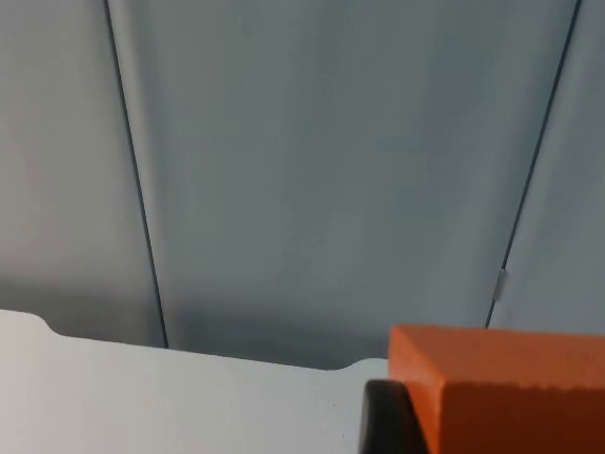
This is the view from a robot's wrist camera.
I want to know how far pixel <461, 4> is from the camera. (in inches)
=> Pixel <461, 4> is at a depth of 20.9 in.
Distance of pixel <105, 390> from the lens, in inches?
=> Pixel <105, 390> is at a depth of 28.4 in.
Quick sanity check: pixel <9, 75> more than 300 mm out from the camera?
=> Yes
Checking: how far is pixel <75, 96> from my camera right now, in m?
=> The range from the camera to pixel <75, 96> is 0.652 m.
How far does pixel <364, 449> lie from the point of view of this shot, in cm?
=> Along the camera's viewing axis, pixel <364, 449> is 9.0 cm out.
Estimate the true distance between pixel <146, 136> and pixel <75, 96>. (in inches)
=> A string stretched from pixel <146, 136> to pixel <75, 96> would measure 3.1 in.
